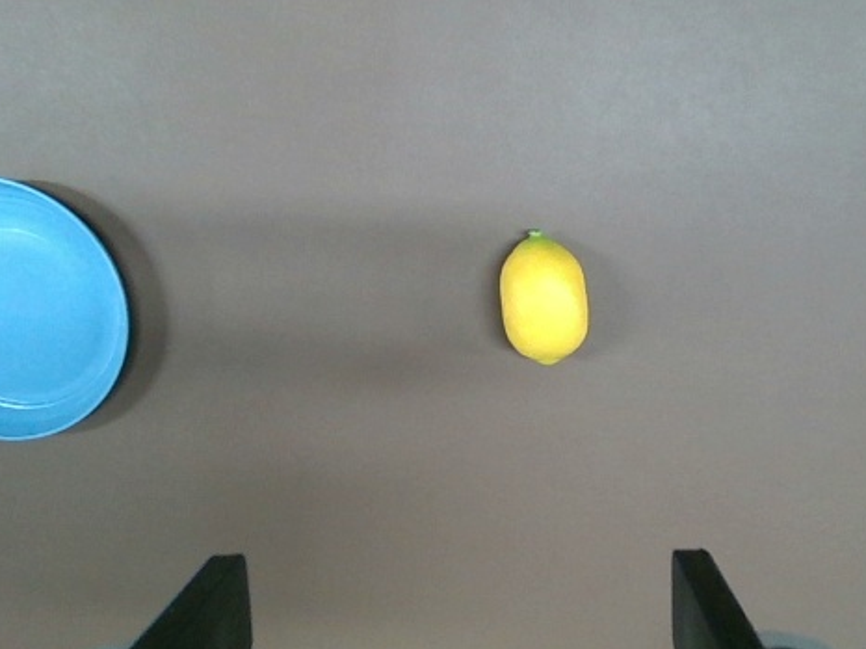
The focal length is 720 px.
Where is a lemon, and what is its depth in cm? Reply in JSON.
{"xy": [545, 294], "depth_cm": 46.9}
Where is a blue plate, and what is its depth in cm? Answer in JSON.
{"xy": [19, 318], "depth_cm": 53.8}
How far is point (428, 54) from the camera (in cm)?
50.1
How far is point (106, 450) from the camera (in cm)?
56.7
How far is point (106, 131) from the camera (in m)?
0.516
